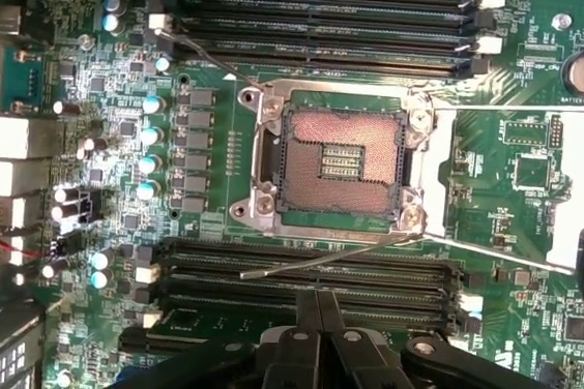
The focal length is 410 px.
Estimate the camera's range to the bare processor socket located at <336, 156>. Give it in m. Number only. 0.199
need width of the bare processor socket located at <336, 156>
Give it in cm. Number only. 5.7
